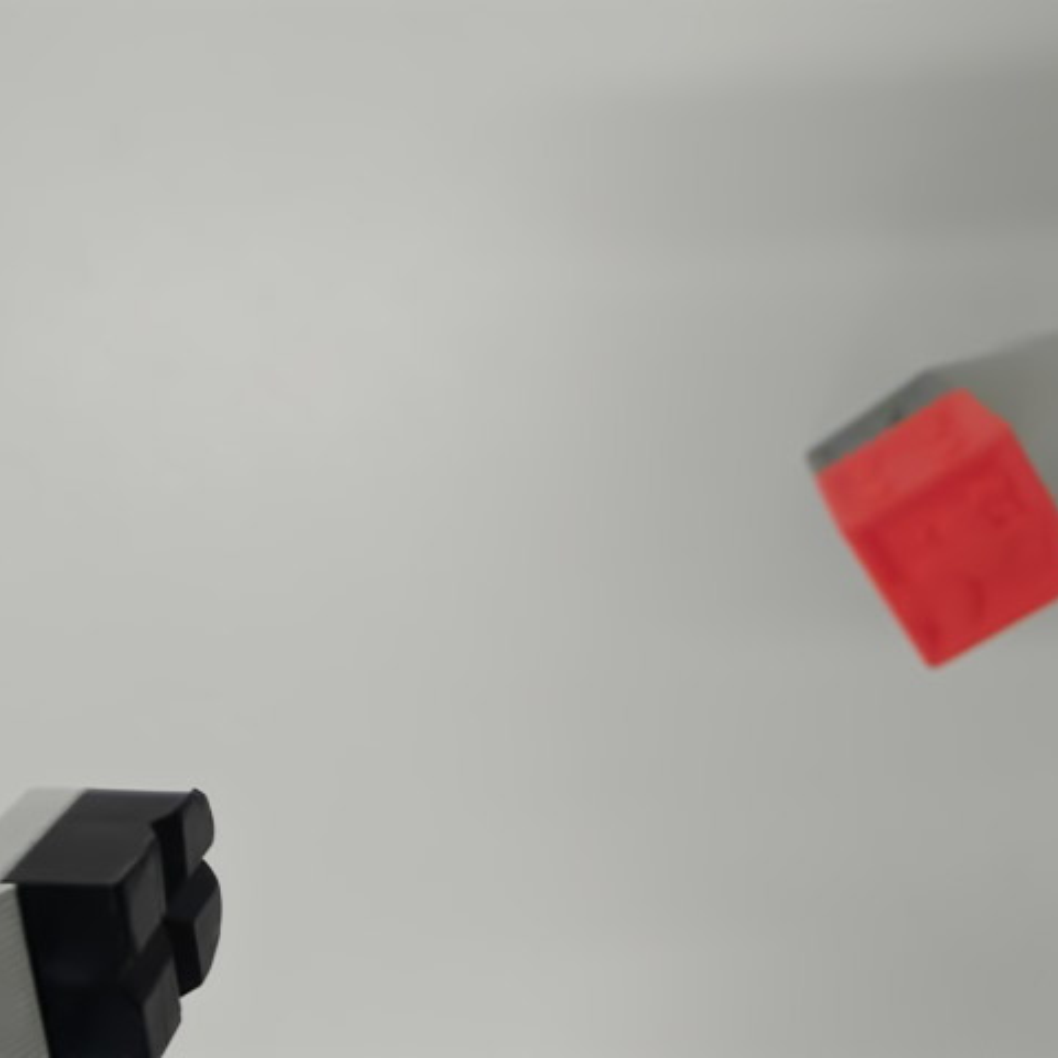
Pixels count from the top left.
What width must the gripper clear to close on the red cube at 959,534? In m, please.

I'd put it at 0.054 meters.

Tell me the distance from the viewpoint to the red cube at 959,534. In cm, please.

I'd say 31.8 centimeters.

